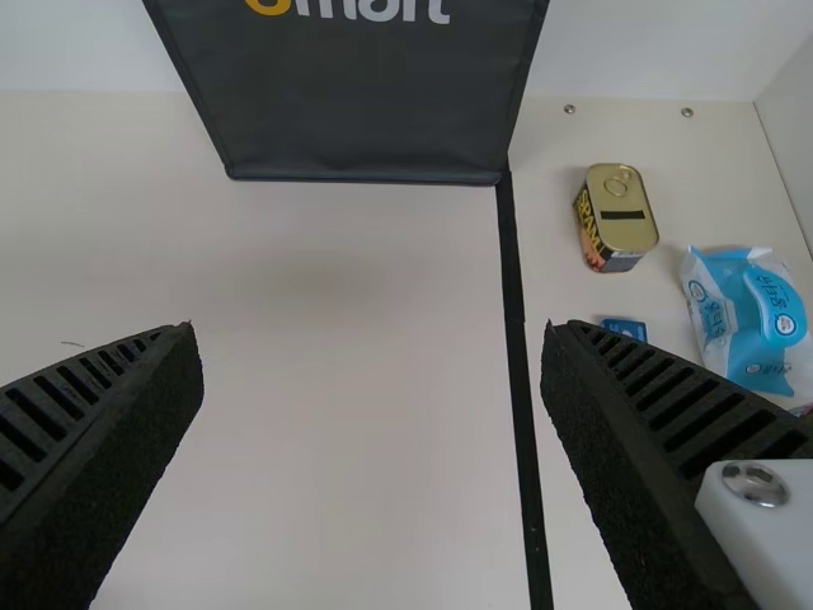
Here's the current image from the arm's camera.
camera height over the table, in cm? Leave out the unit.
43.3
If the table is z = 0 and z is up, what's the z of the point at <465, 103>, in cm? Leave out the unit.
10.3
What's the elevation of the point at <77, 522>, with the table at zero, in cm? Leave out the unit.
35.6
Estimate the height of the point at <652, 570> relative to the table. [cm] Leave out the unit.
35.9
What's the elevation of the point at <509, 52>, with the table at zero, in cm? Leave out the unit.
15.5
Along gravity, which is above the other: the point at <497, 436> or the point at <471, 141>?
point at <471, 141>
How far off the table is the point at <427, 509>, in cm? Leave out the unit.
0.0
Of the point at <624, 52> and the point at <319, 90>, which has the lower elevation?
point at <624, 52>
